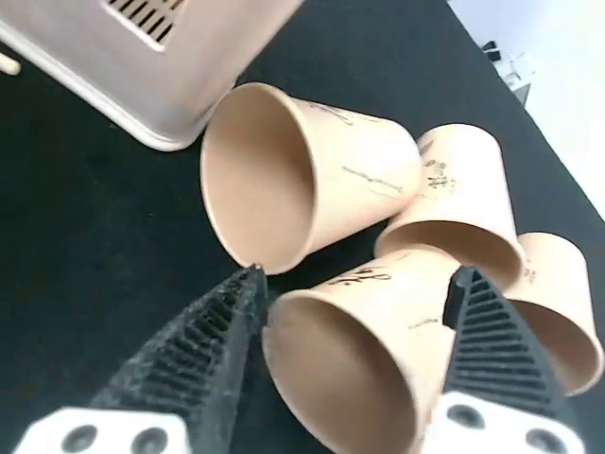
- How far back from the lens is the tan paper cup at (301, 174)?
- 21.6 cm
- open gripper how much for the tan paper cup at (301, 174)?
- 9.4 cm
